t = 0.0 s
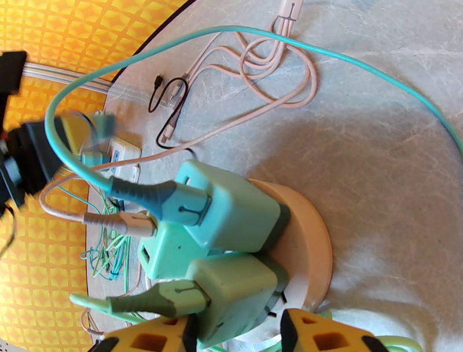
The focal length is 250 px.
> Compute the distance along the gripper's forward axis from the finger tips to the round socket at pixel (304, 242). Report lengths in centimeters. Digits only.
3
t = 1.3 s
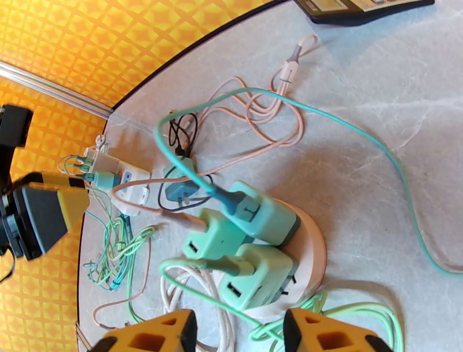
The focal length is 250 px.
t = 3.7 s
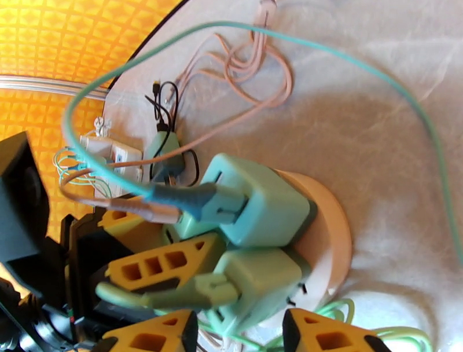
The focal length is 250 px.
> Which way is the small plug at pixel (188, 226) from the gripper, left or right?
left
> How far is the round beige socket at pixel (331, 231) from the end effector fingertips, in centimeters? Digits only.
6
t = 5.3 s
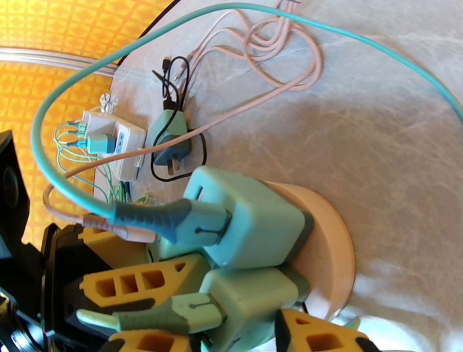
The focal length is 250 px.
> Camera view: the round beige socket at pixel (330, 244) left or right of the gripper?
right
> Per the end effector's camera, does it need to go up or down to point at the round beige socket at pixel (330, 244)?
up
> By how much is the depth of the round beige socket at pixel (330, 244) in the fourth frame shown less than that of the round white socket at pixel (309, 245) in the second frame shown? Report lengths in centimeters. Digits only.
6
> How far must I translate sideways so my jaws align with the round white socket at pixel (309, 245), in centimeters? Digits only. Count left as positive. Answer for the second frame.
-5
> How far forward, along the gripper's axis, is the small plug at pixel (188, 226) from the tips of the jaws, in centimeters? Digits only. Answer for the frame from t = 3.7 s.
4
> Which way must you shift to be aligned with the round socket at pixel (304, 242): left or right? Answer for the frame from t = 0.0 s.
right
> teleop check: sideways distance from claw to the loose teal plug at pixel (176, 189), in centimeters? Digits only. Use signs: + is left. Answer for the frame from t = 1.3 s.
8
